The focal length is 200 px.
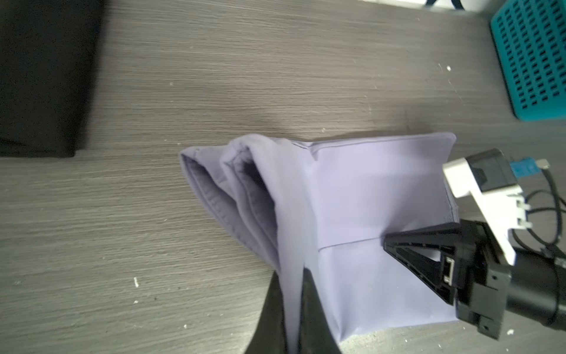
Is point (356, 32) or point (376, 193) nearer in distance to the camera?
point (376, 193)

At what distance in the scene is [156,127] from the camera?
23.5 cm

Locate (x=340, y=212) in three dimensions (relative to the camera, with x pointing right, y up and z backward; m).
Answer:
(0.065, -0.052, -0.256)

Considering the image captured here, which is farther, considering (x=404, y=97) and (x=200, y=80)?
(x=404, y=97)

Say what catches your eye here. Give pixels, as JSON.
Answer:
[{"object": "black skirt", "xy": [43, 77]}]

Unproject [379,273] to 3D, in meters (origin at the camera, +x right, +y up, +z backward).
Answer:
(0.114, -0.123, -0.251)

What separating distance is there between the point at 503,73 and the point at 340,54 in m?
0.319

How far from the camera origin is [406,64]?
12.85 inches

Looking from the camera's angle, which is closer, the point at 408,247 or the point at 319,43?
the point at 408,247

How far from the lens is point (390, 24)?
13.16 inches

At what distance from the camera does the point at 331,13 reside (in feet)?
1.031

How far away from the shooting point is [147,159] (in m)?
0.228

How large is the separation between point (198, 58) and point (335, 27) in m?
0.212

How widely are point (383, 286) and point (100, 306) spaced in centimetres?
31.2

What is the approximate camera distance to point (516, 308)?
17.6 centimetres

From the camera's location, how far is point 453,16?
36.8cm

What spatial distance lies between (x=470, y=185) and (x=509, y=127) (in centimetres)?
28.5

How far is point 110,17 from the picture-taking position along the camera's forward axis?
0.803 ft
